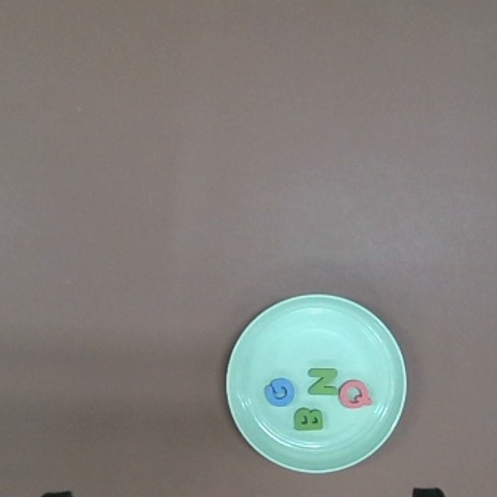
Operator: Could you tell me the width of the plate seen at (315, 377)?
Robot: 198 mm
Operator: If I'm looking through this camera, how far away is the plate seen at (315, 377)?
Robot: 649 mm
